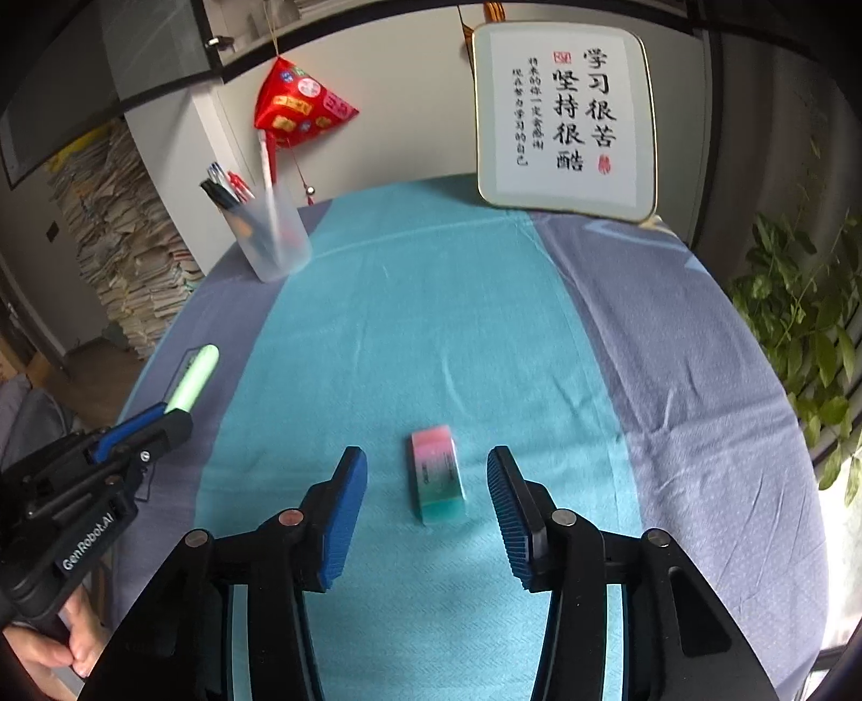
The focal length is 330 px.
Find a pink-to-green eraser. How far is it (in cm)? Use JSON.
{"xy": [438, 480], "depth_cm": 14.4}
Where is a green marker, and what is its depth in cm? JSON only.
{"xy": [183, 398], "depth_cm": 14.9}
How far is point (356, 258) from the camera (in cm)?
30.5
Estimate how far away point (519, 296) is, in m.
0.225
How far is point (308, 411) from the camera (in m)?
0.196
